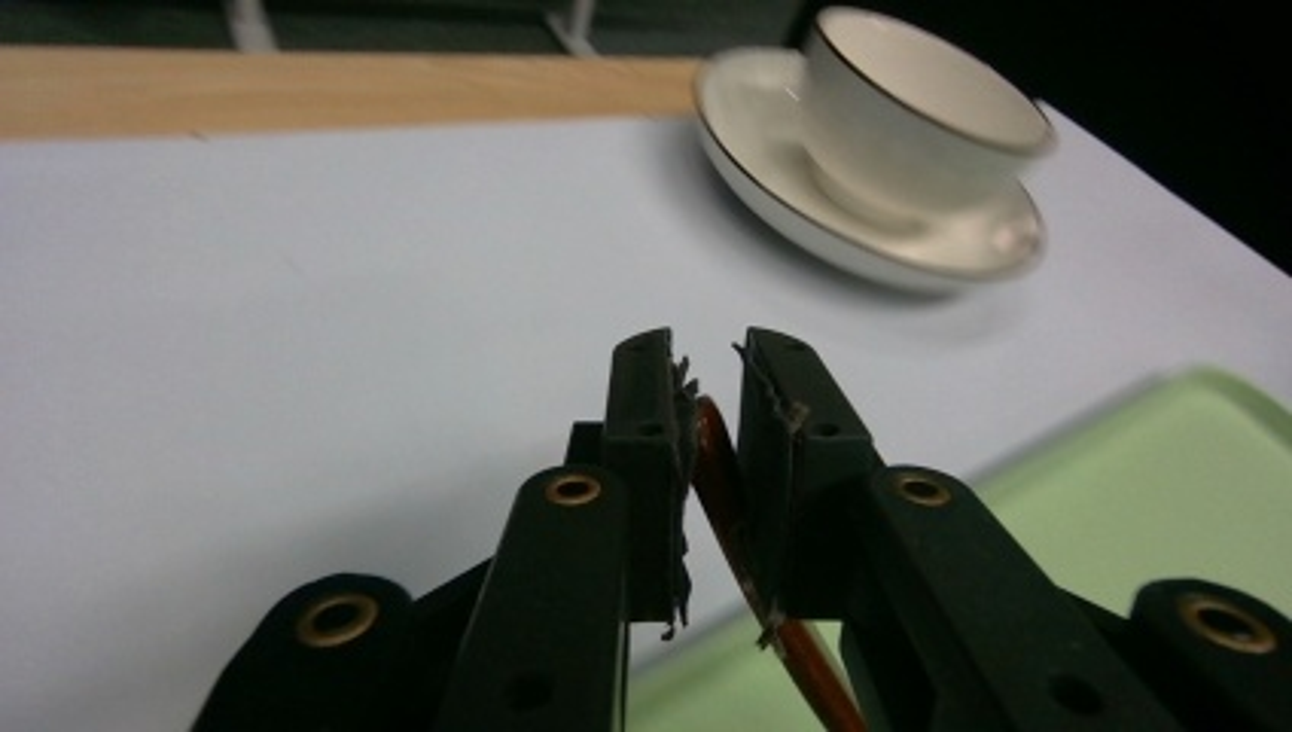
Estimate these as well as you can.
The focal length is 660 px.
> Measure the width of the cup near (927, 132) from the image. (Unit: mm) No need to be exact. Answer in JSON.
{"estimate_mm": 99}
> Who's farther from the camera here, the cup near (927, 132) or the saucer near (976, 248)? Answer in JSON.
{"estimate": "saucer"}
> The cup near (927, 132) and the saucer near (976, 248): distance? (Unit: mm) No need to be exact. Answer in JSON.
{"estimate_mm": 81}
